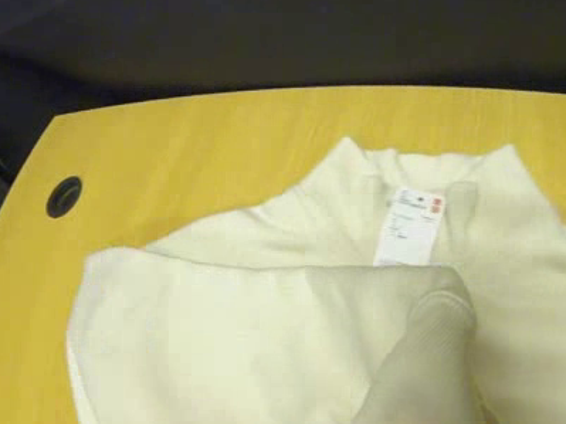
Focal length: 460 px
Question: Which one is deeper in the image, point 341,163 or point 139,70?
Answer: point 139,70

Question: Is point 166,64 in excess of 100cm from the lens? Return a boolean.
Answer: false

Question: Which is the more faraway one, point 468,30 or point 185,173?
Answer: point 185,173

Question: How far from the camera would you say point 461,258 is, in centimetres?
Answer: 30.8

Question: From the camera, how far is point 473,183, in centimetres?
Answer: 34.6

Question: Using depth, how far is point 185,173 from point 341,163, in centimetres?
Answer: 17.9

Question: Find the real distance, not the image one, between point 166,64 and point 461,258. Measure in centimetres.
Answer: 39.0

